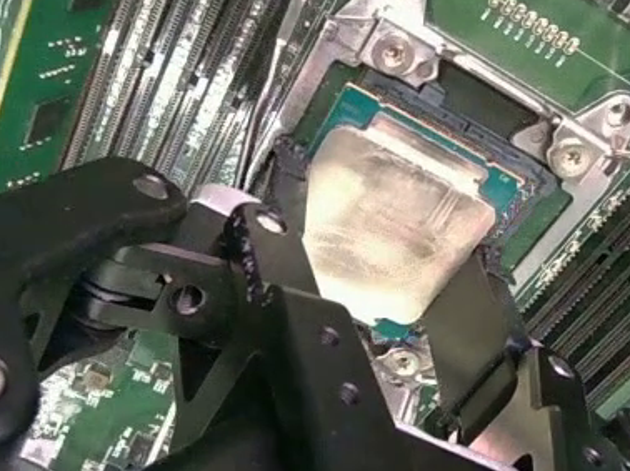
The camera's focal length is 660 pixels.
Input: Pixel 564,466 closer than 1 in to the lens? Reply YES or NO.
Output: NO
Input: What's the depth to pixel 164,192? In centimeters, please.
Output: The camera is 10.9 cm from pixel 164,192.
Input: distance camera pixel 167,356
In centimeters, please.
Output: Roughly 19.3 cm.
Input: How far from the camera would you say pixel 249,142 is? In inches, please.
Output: The camera is 6.1 in from pixel 249,142.
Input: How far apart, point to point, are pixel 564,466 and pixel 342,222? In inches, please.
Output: Roughly 2.9 in.
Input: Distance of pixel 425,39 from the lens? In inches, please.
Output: That's 5.4 in.
